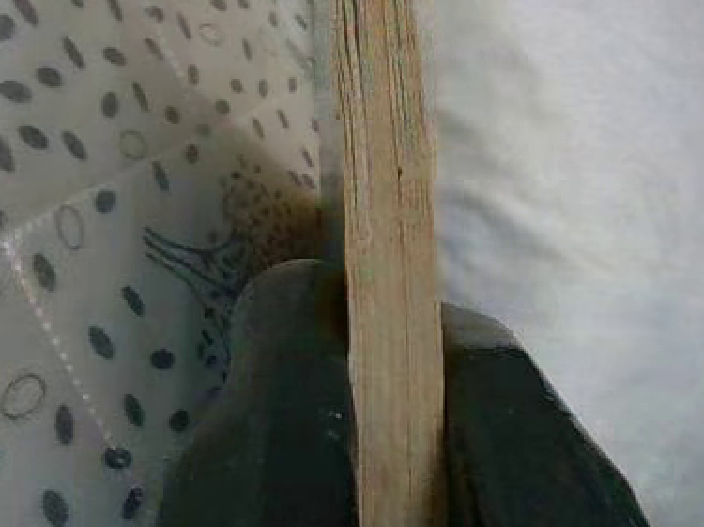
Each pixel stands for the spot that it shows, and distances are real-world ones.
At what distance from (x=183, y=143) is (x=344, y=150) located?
153 millimetres

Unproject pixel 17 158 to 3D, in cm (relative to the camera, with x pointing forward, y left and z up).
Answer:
(16.2, 7.2, 2.3)

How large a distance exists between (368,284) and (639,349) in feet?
0.688

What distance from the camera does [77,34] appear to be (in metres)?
0.193

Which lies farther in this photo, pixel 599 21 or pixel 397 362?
pixel 599 21

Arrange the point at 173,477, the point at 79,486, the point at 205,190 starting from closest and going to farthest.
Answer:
the point at 173,477 → the point at 79,486 → the point at 205,190

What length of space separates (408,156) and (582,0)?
244 mm

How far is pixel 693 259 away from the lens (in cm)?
27.3

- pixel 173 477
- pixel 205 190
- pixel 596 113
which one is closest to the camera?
pixel 173 477

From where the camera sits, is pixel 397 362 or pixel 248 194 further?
pixel 248 194

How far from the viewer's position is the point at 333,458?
6.0cm

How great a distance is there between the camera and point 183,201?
0.701ft

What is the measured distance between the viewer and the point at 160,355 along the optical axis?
7.35 inches

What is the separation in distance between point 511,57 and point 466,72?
1.7 centimetres

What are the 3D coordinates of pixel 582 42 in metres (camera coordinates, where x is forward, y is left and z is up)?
(0.285, -0.084, 0.081)

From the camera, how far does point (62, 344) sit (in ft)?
0.518

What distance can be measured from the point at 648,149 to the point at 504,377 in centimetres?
23.2

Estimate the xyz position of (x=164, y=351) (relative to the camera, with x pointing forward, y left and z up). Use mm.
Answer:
(188, 47, -22)

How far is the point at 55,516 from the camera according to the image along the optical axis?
0.145 m

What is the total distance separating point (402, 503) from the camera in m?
0.067

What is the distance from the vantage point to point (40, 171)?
0.167 metres

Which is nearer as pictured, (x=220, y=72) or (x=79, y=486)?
(x=79, y=486)
